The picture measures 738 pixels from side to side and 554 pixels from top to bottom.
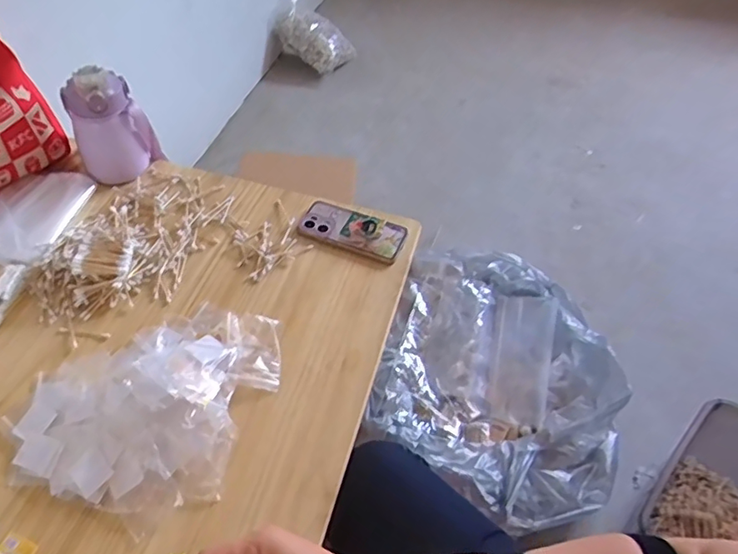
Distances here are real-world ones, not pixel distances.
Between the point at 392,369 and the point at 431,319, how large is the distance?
178 millimetres

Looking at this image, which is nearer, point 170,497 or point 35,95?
point 170,497

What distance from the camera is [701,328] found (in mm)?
1472

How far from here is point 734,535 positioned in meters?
1.070

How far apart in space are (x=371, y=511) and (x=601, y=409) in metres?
0.643

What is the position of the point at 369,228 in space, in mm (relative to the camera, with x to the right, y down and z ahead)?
(-1, -74, 845)

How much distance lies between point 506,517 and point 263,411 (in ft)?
1.876

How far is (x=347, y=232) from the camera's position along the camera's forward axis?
2.777 ft

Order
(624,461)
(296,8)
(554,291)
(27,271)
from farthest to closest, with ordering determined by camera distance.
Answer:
1. (296,8)
2. (554,291)
3. (624,461)
4. (27,271)

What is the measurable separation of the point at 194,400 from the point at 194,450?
5.5cm

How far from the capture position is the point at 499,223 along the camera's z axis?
5.633ft

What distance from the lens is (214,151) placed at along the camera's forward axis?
203.1cm

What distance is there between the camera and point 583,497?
1.063 metres

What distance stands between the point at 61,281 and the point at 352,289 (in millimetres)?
413

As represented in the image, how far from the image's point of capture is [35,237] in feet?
2.534

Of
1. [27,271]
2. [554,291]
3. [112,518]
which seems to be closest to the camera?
[112,518]

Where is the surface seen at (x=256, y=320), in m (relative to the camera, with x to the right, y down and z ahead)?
(-0.151, 0.058, 0.725)

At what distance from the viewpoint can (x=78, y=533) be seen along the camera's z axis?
54.9 cm

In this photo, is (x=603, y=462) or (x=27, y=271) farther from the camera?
(x=603, y=462)

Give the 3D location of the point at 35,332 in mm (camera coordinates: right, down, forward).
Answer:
(-440, 74, 692)

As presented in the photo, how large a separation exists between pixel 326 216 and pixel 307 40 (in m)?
1.632

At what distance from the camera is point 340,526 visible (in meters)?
0.630

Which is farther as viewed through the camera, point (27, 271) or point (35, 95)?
point (35, 95)
